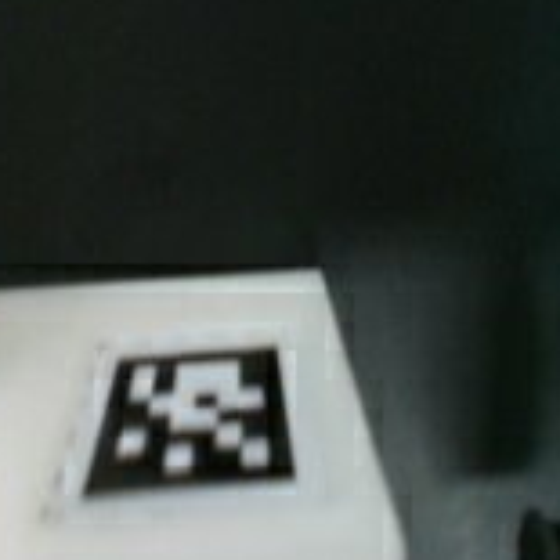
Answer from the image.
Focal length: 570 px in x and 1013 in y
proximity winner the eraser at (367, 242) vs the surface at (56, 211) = not in frame
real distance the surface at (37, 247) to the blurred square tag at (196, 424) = 3.9 cm
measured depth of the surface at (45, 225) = 8.3 cm
